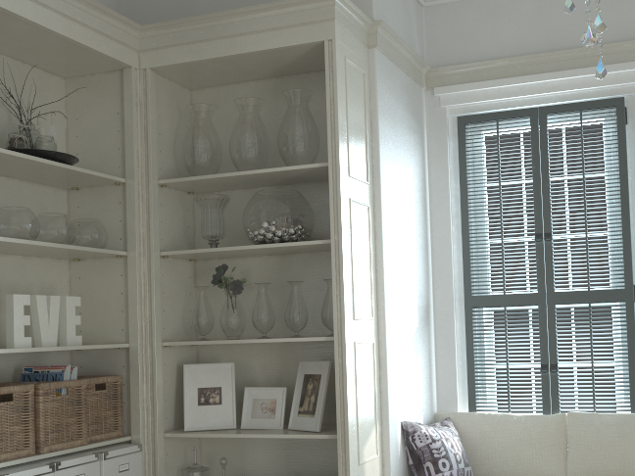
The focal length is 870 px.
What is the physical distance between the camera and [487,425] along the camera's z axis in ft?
14.2

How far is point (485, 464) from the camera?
427 cm

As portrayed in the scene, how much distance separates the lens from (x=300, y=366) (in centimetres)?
388

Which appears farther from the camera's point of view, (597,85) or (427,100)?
(427,100)

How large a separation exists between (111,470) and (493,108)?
2.63m

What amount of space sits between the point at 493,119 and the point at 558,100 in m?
0.34

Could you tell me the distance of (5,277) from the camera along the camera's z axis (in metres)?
3.72

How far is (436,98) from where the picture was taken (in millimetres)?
4729

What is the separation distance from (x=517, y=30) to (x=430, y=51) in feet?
1.58

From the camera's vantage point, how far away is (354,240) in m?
3.71

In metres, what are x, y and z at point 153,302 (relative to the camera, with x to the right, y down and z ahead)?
(-0.73, 0.29, 3.92)

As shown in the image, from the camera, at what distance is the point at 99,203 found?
405 cm

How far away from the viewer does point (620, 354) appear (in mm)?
4194

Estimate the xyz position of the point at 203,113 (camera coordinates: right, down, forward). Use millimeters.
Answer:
(-526, -576, 4122)

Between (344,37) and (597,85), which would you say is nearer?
(344,37)

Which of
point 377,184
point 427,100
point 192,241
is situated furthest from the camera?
point 427,100

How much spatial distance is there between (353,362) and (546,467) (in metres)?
1.28

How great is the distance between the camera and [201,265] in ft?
14.0

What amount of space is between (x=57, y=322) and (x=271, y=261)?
1.02 meters

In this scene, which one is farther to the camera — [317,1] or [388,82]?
[388,82]

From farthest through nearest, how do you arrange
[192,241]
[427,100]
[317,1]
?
[427,100]
[192,241]
[317,1]

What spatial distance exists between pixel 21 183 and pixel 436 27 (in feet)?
7.58

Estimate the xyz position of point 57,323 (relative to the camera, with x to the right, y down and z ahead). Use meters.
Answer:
(-1.06, 0.35, 3.62)
